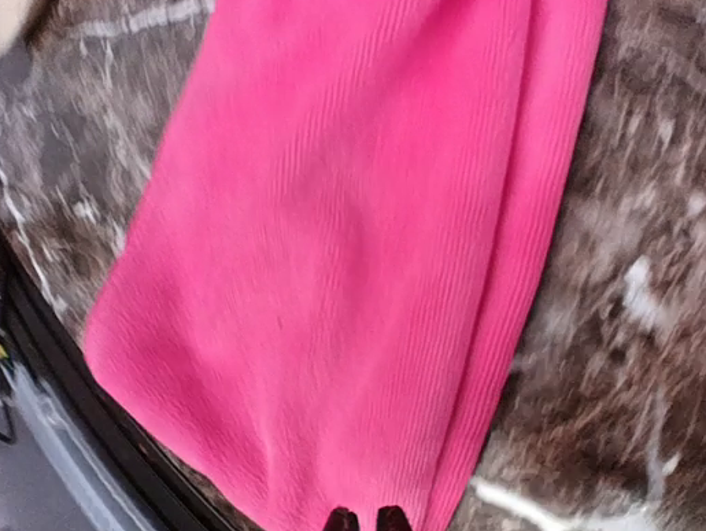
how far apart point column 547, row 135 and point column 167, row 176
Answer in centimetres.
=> 14.4 centimetres.
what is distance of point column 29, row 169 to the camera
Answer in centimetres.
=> 30.8 centimetres.
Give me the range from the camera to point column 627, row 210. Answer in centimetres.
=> 10.9 centimetres.
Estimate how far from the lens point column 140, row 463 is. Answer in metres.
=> 0.227 metres.
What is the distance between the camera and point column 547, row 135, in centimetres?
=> 11.3 centimetres.
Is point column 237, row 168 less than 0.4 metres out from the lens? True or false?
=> True.
